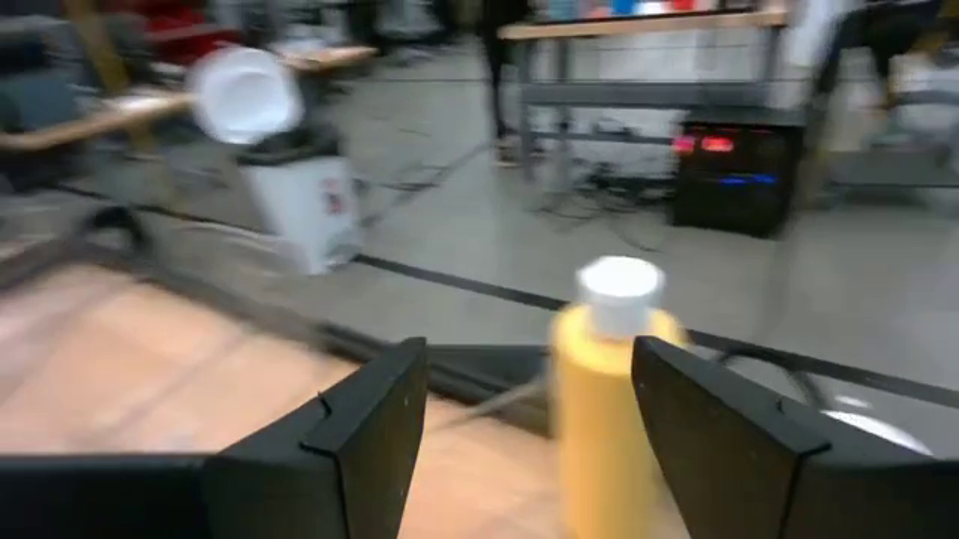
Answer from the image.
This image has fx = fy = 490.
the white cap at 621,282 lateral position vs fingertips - Right 4.2 centimeters.
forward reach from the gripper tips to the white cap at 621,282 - 7.4 centimeters.
